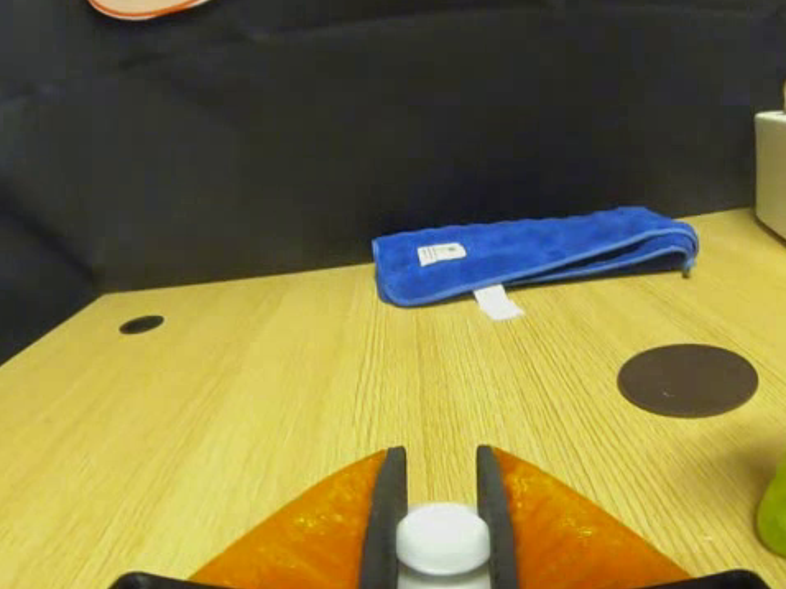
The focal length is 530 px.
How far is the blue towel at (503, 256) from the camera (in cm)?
60.0
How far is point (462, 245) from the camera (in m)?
0.62
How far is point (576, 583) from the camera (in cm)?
8.2
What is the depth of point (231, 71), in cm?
58.4
